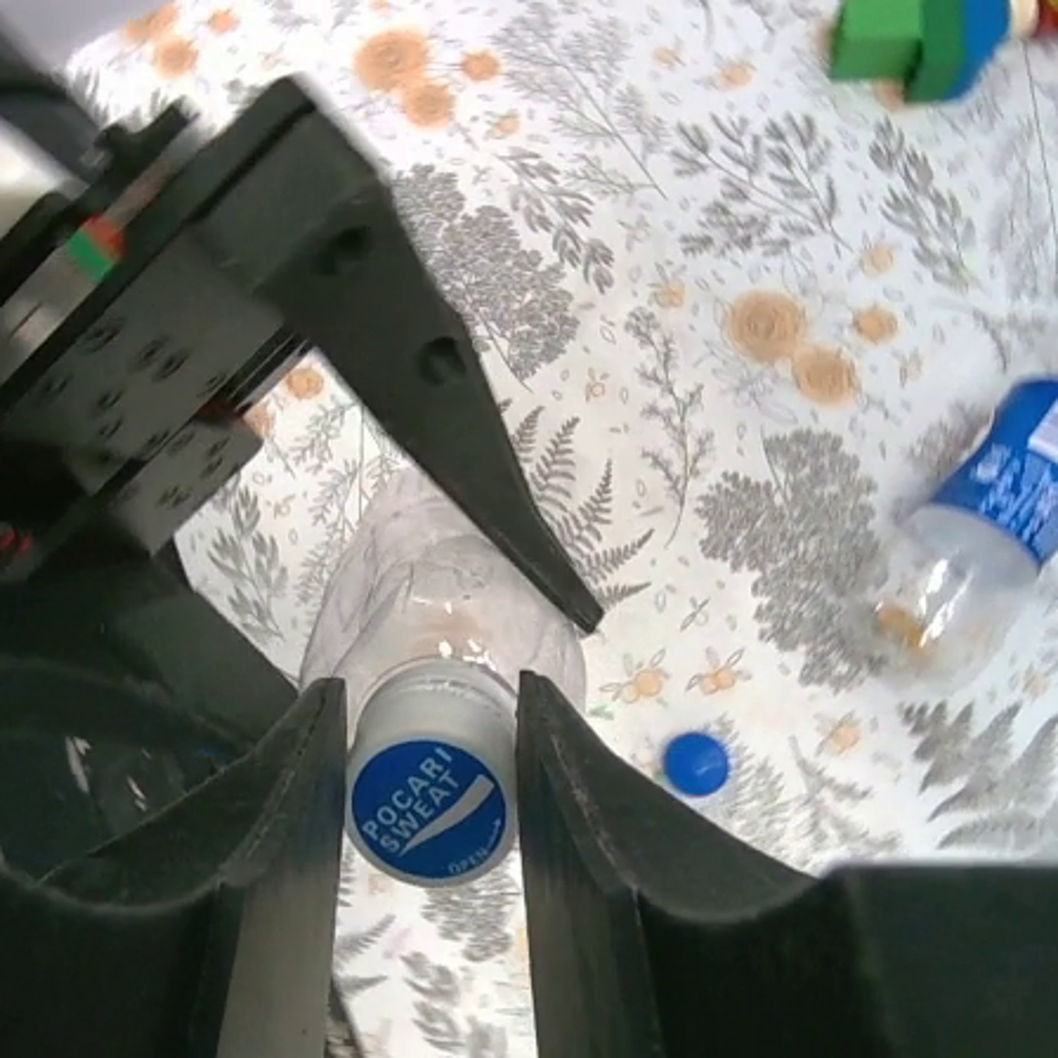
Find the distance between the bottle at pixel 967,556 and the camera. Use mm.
It's 399 millimeters away.

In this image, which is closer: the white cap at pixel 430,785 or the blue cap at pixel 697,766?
The white cap, I think.

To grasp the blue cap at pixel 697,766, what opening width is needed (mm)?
Around 29 millimeters across.

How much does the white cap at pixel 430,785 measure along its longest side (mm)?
I make the white cap at pixel 430,785 about 32 millimeters.

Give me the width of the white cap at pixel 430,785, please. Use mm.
Approximately 18 millimeters.

